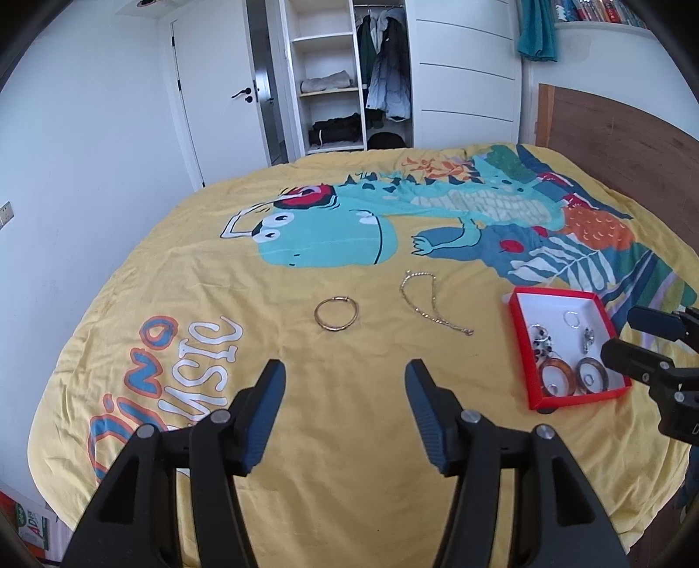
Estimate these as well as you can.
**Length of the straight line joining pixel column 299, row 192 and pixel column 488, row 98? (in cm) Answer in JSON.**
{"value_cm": 133.0}

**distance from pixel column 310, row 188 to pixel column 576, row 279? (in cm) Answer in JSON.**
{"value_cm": 79.7}

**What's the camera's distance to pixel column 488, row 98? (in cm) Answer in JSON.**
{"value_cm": 111.4}

